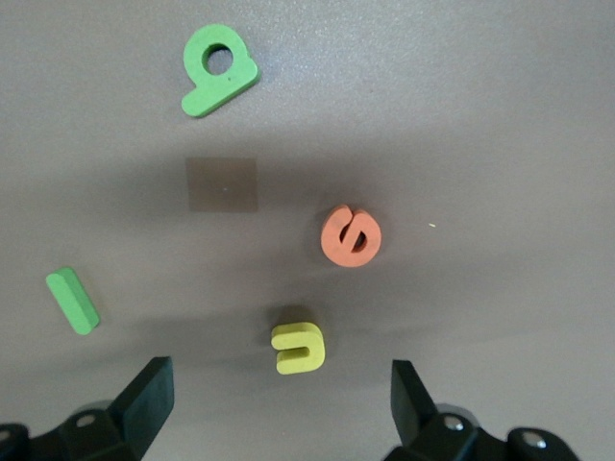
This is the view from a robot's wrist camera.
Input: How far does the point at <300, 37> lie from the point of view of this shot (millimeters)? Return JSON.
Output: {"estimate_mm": 142}
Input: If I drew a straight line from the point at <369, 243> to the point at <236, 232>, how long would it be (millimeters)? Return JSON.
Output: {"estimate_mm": 59}
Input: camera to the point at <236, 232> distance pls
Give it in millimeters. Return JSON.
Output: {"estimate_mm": 167}
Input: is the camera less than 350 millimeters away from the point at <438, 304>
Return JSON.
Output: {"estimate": true}
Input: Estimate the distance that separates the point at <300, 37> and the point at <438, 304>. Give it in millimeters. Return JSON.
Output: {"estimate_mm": 132}
